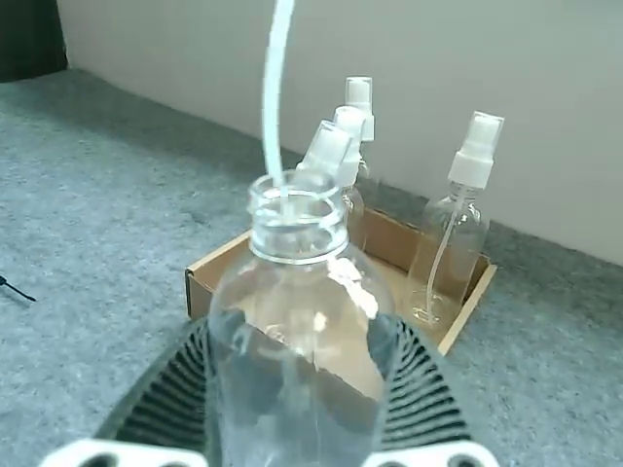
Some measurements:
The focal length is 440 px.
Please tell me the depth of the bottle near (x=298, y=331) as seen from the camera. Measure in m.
0.097
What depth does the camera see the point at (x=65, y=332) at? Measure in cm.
27.3
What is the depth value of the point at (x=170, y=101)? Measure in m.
0.594
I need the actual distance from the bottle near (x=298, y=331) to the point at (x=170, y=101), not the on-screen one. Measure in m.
0.572
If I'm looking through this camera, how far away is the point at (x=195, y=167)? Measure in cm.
46.4
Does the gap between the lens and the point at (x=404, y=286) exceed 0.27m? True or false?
true
